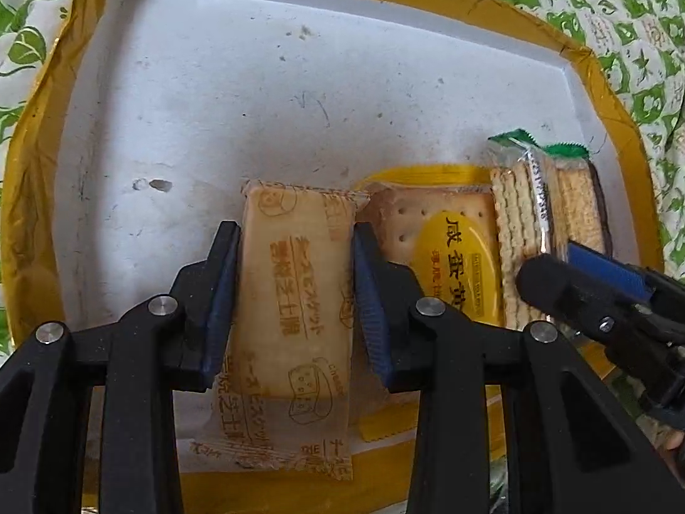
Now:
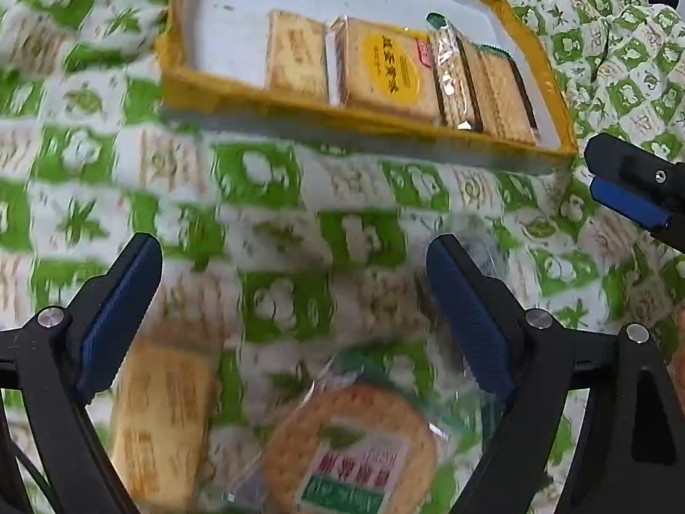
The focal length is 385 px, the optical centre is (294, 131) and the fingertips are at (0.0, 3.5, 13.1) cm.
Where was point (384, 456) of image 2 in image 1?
out of view
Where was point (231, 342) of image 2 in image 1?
out of view
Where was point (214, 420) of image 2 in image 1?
out of view
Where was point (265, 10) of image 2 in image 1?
[233, 186]
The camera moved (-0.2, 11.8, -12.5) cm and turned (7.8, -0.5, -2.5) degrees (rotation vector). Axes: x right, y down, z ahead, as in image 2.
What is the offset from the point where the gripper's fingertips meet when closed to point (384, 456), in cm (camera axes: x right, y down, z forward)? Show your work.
Match in image 1: out of view, so can't triangulate
Depth ≈ 11.3 cm
Right of the camera ≈ 3.7 cm
Down from the camera ≈ 13.3 cm
Offset = (right, down, depth) − fingertips = (3.7, 13.3, 11.3) − (0.0, 3.5, 13.1) = (3.7, 9.8, -1.8) cm
Between the fingers? no
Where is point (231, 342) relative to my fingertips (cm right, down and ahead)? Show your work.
Match in image 1: out of view, so can't triangulate
Depth ≈ 14.9 cm
Right of the camera ≈ -2.8 cm
Down from the camera ≈ 9.2 cm
Offset = (right, down, depth) − fingertips = (-2.8, 9.2, 14.9) − (0.0, 3.5, 13.1) = (-2.8, 5.7, 1.8) cm
Between the fingers? no
